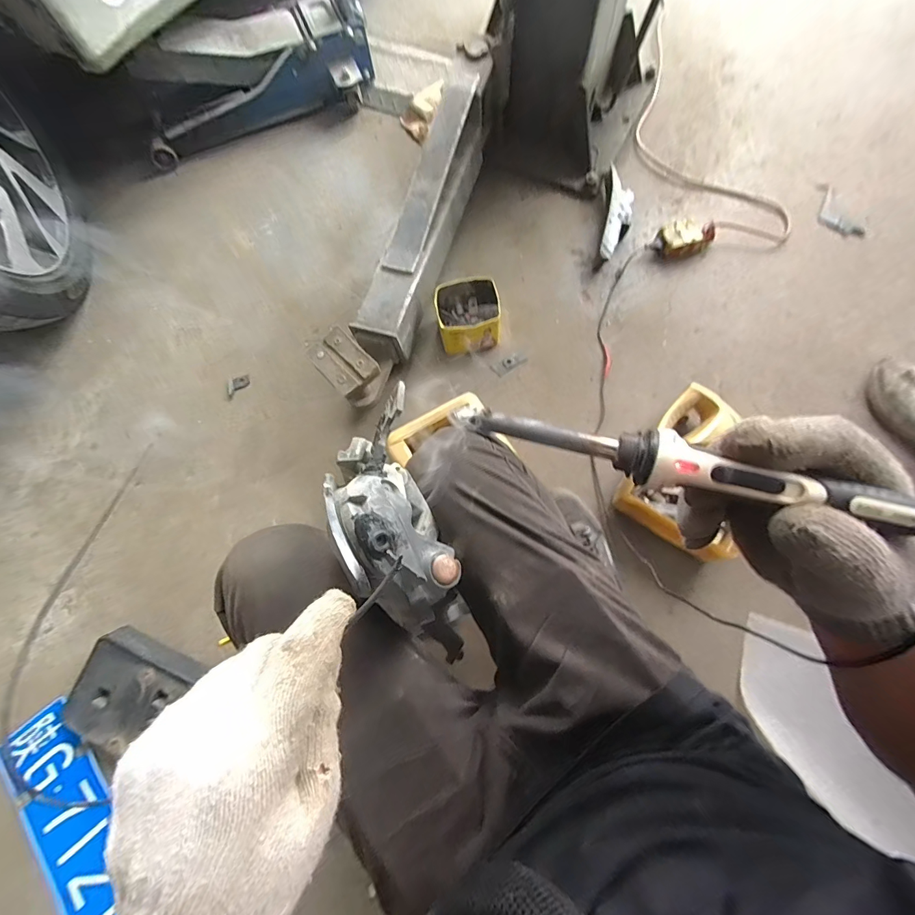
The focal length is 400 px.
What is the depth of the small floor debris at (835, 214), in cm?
99.2
